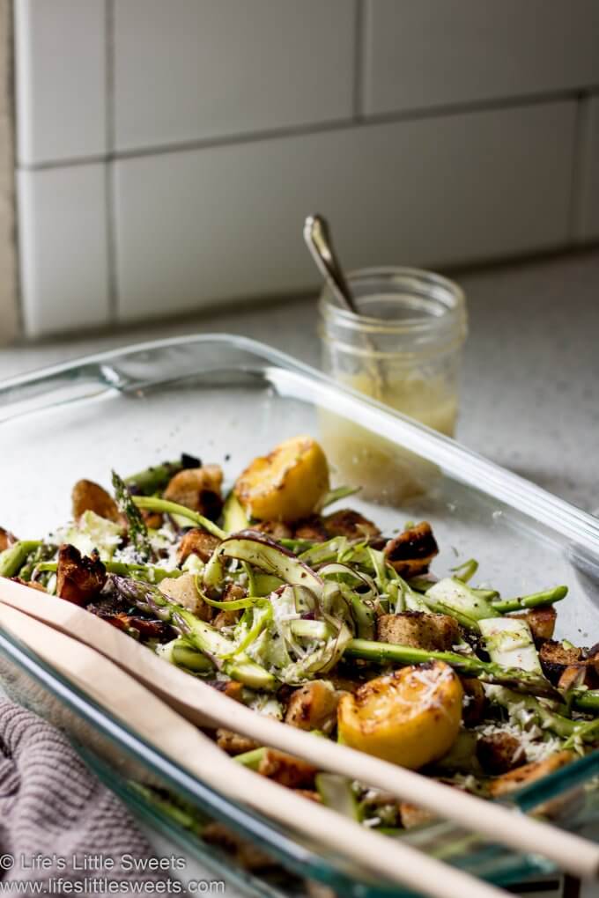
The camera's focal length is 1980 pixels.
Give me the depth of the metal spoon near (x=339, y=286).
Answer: 41.4 inches.
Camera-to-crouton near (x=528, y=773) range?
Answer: 28.5 inches.
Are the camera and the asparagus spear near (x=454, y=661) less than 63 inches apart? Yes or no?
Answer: Yes.
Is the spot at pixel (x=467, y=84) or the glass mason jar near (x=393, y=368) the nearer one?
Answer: The glass mason jar near (x=393, y=368).
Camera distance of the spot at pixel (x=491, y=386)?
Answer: 46.8 inches.
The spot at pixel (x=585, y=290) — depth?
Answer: 52.4 inches.
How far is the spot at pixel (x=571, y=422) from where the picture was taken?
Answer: 45.0 inches.
